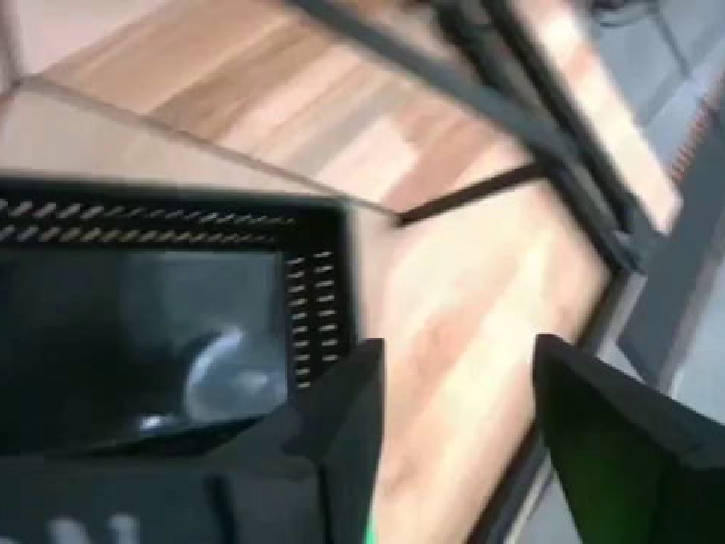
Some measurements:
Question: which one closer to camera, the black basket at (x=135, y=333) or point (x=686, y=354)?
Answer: the black basket at (x=135, y=333)

